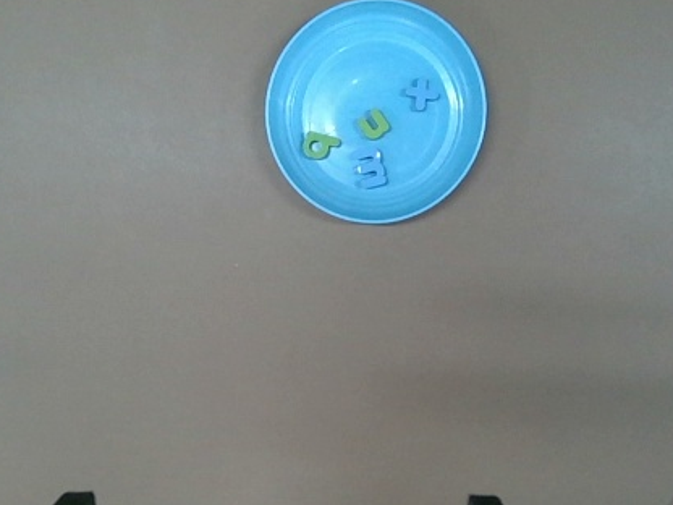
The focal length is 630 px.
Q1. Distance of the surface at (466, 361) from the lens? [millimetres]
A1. roughly 619 mm

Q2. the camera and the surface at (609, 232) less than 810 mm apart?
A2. yes

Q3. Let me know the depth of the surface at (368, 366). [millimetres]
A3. roughly 623 mm

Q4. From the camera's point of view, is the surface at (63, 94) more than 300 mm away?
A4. yes

